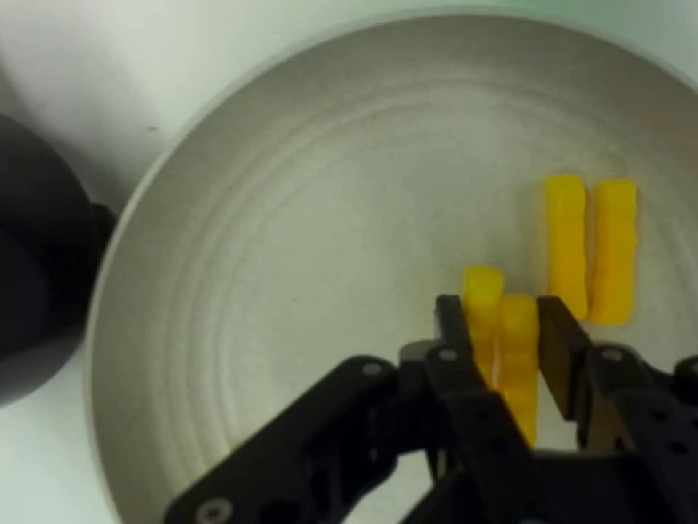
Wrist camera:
Looking through the camera, the spot at pixel (x=544, y=120) is about 7.2 in away.
The distance from the camera to the spot at pixel (x=437, y=342) comes out to 5.5 in.
Seen from the camera, the spot at pixel (x=141, y=323) lies at a depth of 7.7 in.
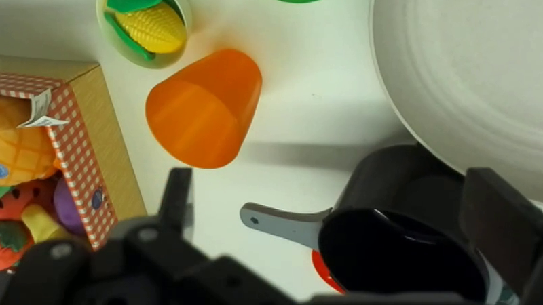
Looking through the camera, the spot at pixel (x=166, y=203) is about 5.1 in away.
The distance from the camera to the spot at pixel (x=470, y=65) comes out to 13.1 in.
Seen from the camera, the spot at pixel (x=56, y=87) lies at a depth of 15.3 in.
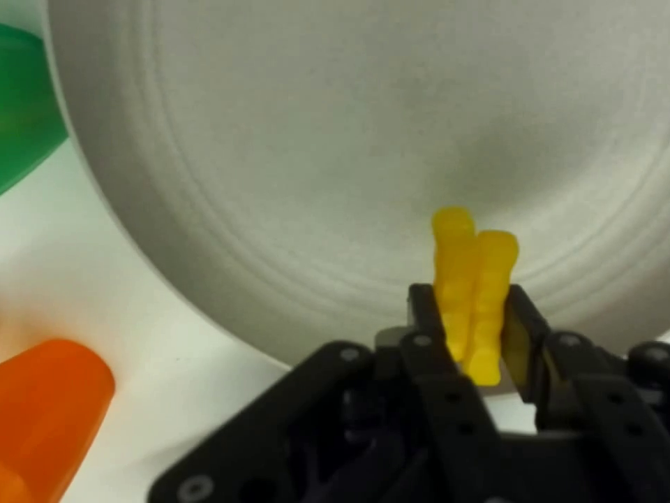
Looking through the camera, the spot at pixel (x=456, y=275) is about 6.0 in away.
The distance from the camera to the spot at pixel (x=7, y=390) comes out to 9.3 in.
Seen from the camera, the spot at pixel (x=509, y=110) lies at a depth of 7.0 in.
